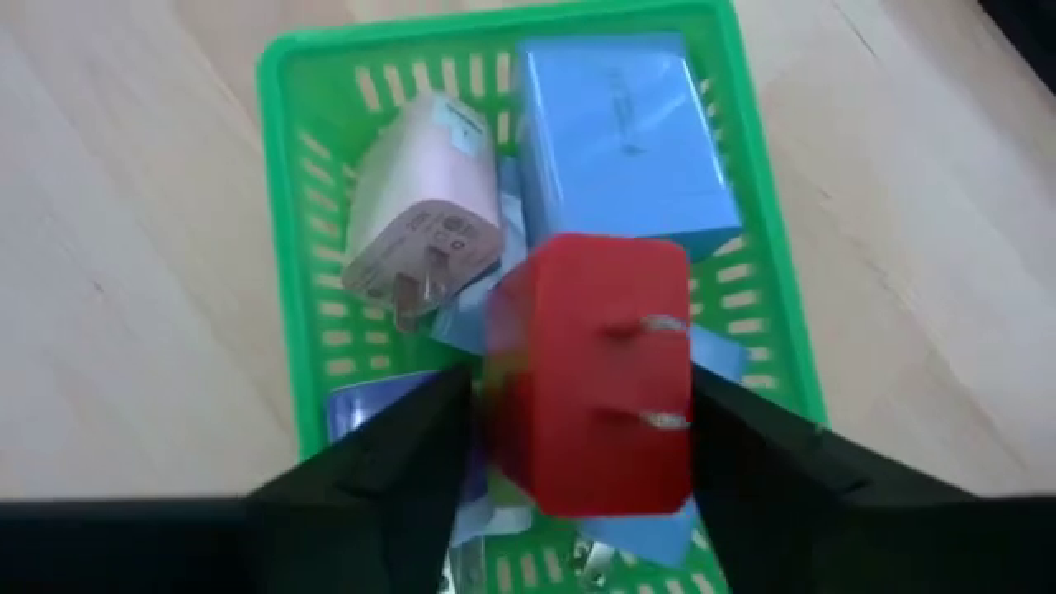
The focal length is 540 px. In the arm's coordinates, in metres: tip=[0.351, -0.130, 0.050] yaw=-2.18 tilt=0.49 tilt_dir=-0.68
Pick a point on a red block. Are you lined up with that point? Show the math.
Red block: pixel (584, 365)
Going straight down, the gripper lands at: (577, 384)
Gap right in the picture ≈ -0.003 m
Gap up in the picture ≈ 0.004 m
Picture right, in the arm's axes = (cos(yaw), sin(yaw)) = (cos(-2.18), sin(-2.18)) = (-0.572, -0.820)
Picture up, in the arm's axes = (-sin(yaw), cos(yaw)) = (0.820, -0.572)
Move = gap right * picture right + gap up * picture up = -0.003 * (-0.572, -0.820) + 0.004 * (0.820, -0.572) = (0.005, 0.000) m
Goal = tip + move = (0.351, -0.130) + (0.005, 0.000) = (0.356, -0.130) m
Distance to move = sqrt(0.005^2 + 0.000^2) = 0.005 m
Lined up (within 0.02 m)? 0.005 < 0.02, so yes
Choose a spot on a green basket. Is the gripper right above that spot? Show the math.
Green basket: pixel (342, 75)
Going straight down, the gripper lands at: (577, 384)
Gap right in the picture ≈ -0.055 m
Gap up in the picture ≈ 0.073 m
Picture right, in the arm's axes = (cos(yaw), sin(yaw)) = (cos(-2.18), sin(-2.18)) = (-0.572, -0.820)
Picture up, in the arm's axes = (-sin(yaw), cos(yaw)) = (0.820, -0.572)
Move = gap right * picture right + gap up * picture up = -0.055 * (-0.572, -0.820) + 0.073 * (0.820, -0.572) = (0.091, 0.003) m
Goal = tip + move = (0.351, -0.130) + (0.091, 0.003) = (0.442, -0.127) m
Distance to move = sqrt(0.091^2 + 0.003^2) = 0.091 m
Lined up (within 0.02 m)? 0.091 >= 0.02, so no
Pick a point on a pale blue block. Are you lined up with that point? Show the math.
Pale blue block: pixel (621, 165)
Going straight down, the gripper lands at: (577, 384)
Gap right in the picture ≈ 0.012 m
Gap up in the picture ≈ 0.050 m
Picture right, in the arm's axes = (cos(yaw), sin(yaw)) = (cos(-2.18), sin(-2.18)) = (-0.572, -0.820)
Picture up, in the arm's axes = (-sin(yaw), cos(yaw)) = (0.820, -0.572)
Move = gap right * picture right + gap up * picture up = 0.012 * (-0.572, -0.820) + 0.050 * (0.820, -0.572) = (0.034, -0.038) m
Goal = tip + move = (0.351, -0.130) + (0.034, -0.038) = (0.385, -0.168) m
Distance to move = sqrt(0.034^2 + (-0.038)^2) = 0.051 m
Lined up (within 0.02 m)? 0.051 >= 0.02, so no
